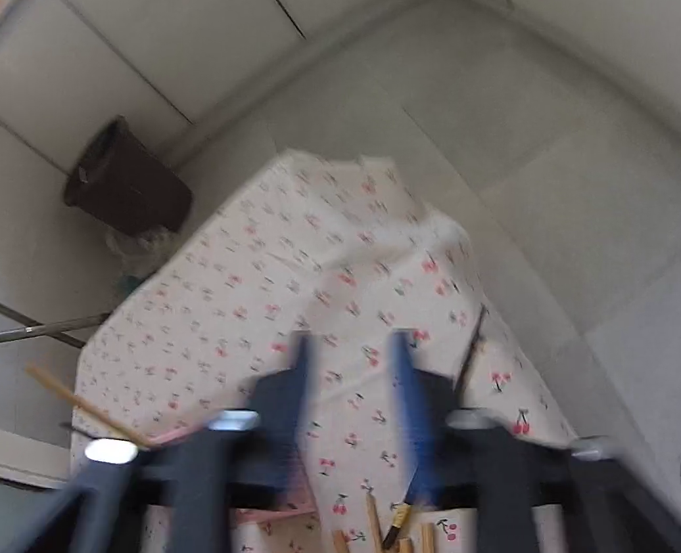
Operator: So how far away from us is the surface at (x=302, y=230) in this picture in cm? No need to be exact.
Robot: 41
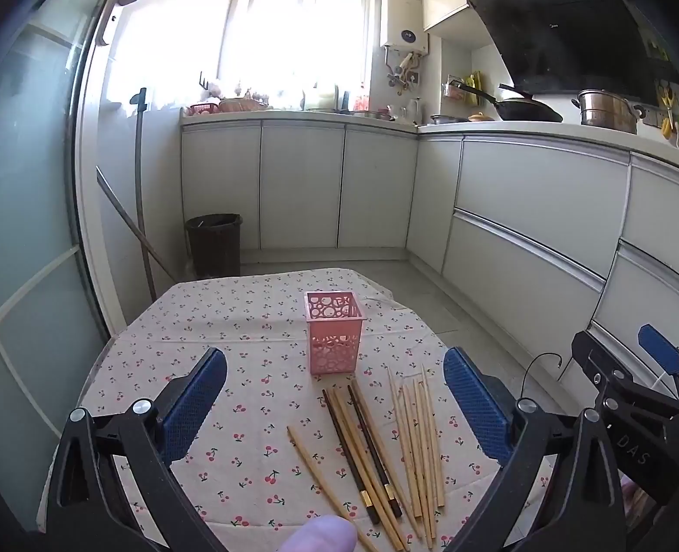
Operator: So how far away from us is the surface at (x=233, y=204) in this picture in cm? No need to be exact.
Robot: 120
